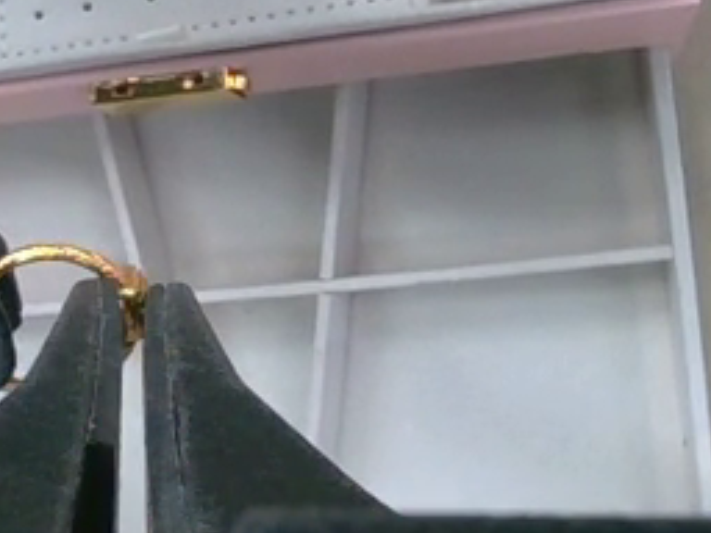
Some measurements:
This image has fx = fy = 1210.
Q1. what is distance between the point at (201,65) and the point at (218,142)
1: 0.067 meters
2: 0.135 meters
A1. 1

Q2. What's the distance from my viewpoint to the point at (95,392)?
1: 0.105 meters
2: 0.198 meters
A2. 1

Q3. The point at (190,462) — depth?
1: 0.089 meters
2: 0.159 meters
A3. 1

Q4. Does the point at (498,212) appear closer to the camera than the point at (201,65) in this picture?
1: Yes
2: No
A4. 2

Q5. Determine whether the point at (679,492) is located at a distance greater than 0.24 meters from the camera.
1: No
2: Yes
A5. 2

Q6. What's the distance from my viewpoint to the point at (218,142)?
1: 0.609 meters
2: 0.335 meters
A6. 2

